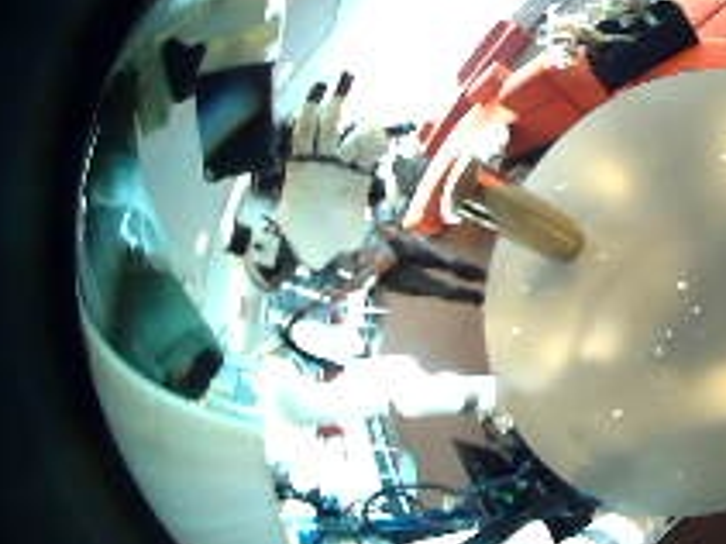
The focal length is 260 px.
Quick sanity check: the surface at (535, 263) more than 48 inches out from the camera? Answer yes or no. No
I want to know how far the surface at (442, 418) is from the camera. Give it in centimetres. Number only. 229.5
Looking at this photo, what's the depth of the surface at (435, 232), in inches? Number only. 120.0
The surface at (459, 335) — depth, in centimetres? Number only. 221.3
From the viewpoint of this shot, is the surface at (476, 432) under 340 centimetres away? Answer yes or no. Yes
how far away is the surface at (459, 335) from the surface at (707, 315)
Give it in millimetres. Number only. 2185
